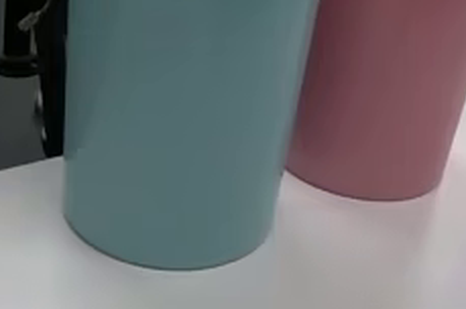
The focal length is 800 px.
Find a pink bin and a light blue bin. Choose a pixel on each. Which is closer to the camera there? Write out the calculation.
Pink bin: at (399, 27), depth ~ 55.2 cm
Light blue bin: at (188, 57), depth ~ 44.0 cm
Depths: 44.0 < 55.2
Closer to the camera: light blue bin
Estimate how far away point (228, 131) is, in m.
0.469
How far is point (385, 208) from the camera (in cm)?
61.2
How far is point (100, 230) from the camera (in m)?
0.509
